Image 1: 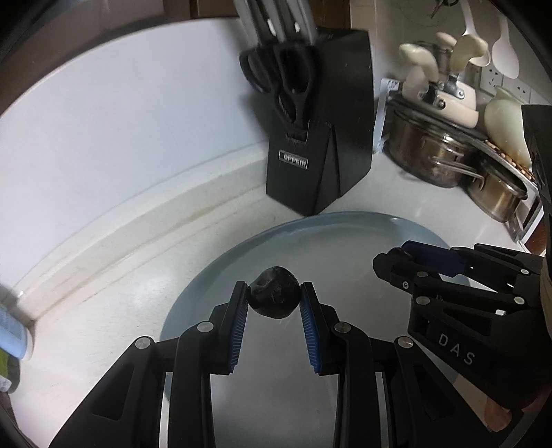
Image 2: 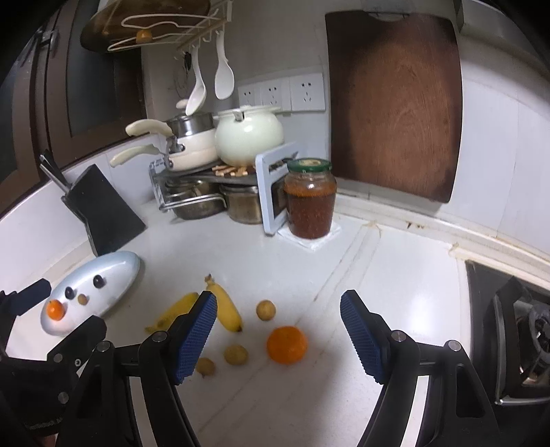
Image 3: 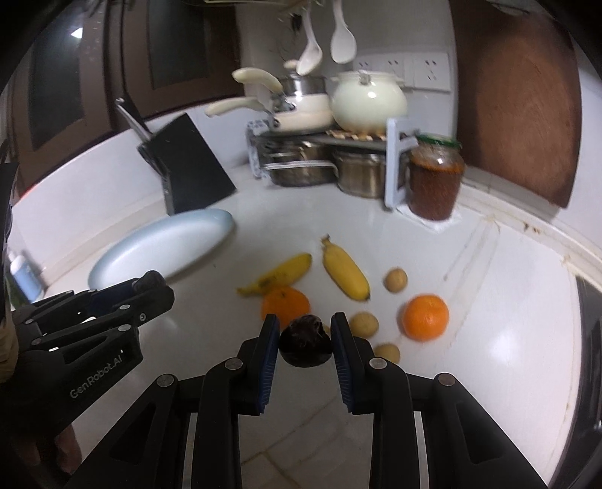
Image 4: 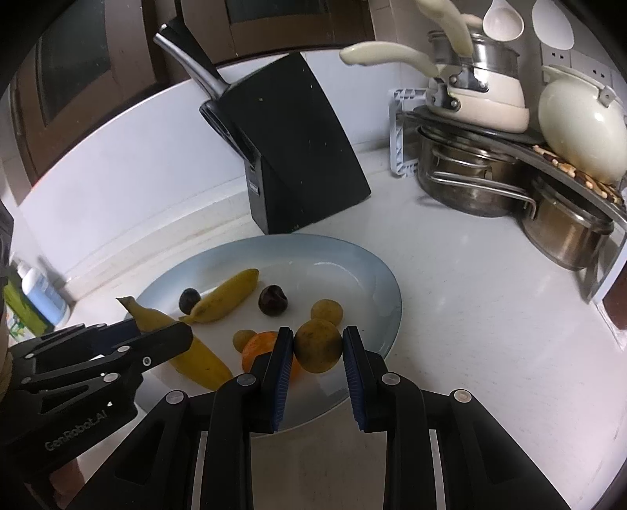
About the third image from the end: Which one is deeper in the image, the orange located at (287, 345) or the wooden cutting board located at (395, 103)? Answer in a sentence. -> Of the two, the wooden cutting board located at (395, 103) and the orange located at (287, 345), the farther is the wooden cutting board.
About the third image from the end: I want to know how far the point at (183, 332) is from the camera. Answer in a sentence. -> The image puts the point at (183, 332) at a depth of 76 millimetres.
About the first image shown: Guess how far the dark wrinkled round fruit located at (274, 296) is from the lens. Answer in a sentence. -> The dark wrinkled round fruit located at (274, 296) sits 106 millimetres from the camera.
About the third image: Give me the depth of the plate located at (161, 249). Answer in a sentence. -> The z-distance from the camera to the plate located at (161, 249) is 372 millimetres.
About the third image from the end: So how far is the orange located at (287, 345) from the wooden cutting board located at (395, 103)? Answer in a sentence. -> The direct distance between the orange located at (287, 345) and the wooden cutting board located at (395, 103) works out to 421 millimetres.
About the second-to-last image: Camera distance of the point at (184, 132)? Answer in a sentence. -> The point at (184, 132) appears at a camera distance of 386 millimetres.
